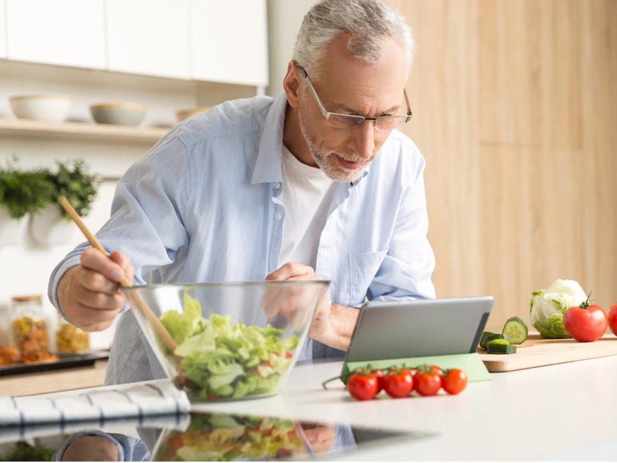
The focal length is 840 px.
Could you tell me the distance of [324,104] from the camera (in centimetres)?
165

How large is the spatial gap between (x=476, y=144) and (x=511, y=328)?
203 cm

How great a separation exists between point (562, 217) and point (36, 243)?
2391 mm

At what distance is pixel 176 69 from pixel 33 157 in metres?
0.61

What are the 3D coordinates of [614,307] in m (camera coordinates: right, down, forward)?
(0.65, 0.16, 1.78)

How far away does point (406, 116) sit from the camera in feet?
5.37

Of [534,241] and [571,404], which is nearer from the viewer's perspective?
[571,404]

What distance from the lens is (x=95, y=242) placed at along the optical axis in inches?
47.3

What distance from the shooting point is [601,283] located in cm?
417

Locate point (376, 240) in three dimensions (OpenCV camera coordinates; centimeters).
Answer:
(15, 2, 191)

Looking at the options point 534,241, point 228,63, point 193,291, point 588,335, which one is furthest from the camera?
point 534,241

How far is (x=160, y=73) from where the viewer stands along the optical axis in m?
3.09

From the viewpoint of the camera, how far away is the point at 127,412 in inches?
41.7

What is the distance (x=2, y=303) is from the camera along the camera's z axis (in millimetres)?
3057

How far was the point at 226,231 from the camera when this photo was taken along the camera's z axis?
5.84 feet

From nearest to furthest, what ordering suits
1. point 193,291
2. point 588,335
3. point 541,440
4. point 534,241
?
1. point 541,440
2. point 193,291
3. point 588,335
4. point 534,241

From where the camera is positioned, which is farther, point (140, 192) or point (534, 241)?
point (534, 241)

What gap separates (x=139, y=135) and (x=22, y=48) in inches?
19.7

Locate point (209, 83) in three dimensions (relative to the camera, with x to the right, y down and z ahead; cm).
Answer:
(-39, -58, 333)

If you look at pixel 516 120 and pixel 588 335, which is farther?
pixel 516 120

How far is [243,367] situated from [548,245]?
3.06 meters

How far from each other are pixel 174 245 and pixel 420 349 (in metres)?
0.65

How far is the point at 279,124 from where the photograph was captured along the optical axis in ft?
5.98
